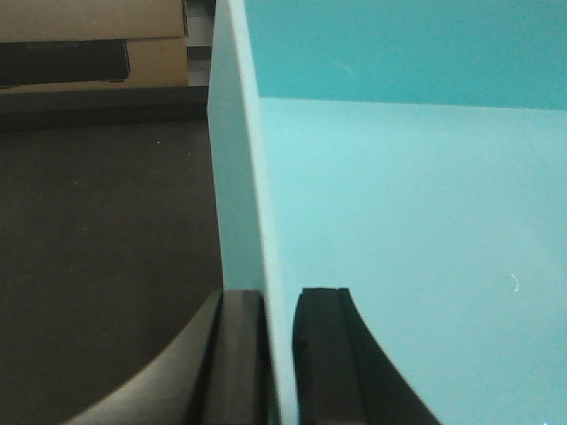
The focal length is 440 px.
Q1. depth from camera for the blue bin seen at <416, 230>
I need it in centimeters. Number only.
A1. 24.0

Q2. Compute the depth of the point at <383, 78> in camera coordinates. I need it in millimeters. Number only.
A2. 246

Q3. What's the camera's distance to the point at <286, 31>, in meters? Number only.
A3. 0.228

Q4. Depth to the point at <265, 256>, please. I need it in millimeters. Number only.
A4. 110

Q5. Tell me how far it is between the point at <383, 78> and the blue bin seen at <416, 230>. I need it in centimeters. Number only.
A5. 8.6

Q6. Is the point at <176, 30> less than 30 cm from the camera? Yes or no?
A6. No

